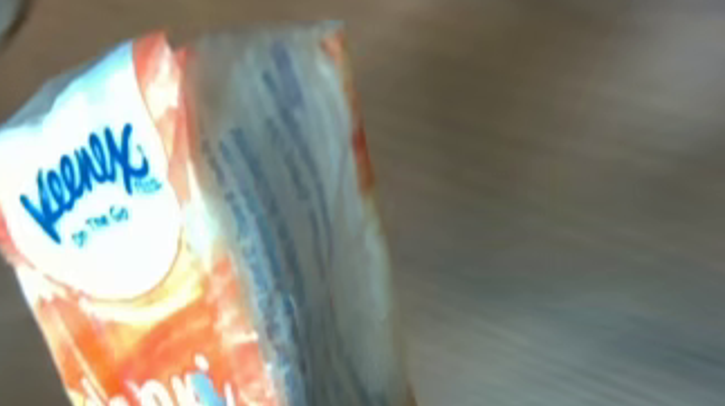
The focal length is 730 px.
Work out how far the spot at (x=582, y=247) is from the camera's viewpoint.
The distance from the camera to the spot at (x=582, y=247) is 19.0 centimeters.
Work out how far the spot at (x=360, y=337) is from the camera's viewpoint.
The distance from the camera to the spot at (x=360, y=337) is 9.1 centimeters.
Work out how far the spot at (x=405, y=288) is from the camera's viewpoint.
The distance from the camera to the spot at (x=405, y=288) is 21.7 centimeters.
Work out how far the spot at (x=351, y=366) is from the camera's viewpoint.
The distance from the camera to the spot at (x=351, y=366) is 8.9 centimeters.
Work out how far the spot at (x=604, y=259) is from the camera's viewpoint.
The distance from the camera to the spot at (x=604, y=259) is 18.7 centimeters.
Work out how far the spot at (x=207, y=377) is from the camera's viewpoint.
The distance from the camera to the spot at (x=207, y=377) is 8.2 centimeters.
